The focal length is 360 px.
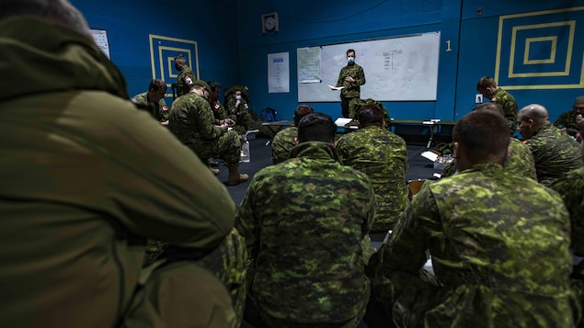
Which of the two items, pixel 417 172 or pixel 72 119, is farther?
pixel 417 172

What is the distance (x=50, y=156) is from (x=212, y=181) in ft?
0.82

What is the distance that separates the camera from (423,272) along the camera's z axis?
137 cm

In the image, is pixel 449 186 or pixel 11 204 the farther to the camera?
pixel 449 186

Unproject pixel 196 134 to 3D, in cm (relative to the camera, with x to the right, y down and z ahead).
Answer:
(-103, -32, 385)

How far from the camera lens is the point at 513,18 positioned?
18.4ft

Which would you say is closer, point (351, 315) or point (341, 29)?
point (351, 315)

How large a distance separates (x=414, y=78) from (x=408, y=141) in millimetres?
1170

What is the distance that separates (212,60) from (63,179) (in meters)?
8.10

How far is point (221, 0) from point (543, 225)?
27.5 ft

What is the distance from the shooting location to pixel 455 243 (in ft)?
3.57

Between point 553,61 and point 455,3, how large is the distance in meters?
1.76

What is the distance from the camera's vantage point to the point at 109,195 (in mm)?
531

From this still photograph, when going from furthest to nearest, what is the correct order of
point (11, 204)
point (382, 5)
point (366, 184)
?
point (382, 5), point (366, 184), point (11, 204)

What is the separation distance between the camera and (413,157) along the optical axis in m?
5.51

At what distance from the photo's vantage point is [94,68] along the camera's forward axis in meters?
0.56

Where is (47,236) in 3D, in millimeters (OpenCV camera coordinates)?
(-336, 100, 490)

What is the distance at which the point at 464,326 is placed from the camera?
1.06m

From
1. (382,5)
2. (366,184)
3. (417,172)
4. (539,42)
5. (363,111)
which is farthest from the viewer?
(382,5)

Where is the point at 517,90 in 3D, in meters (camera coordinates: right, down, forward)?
(3.65, -1.19, 5.78)

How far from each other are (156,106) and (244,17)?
4.84m

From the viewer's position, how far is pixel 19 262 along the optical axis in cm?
48

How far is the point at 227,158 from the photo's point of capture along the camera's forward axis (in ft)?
13.6
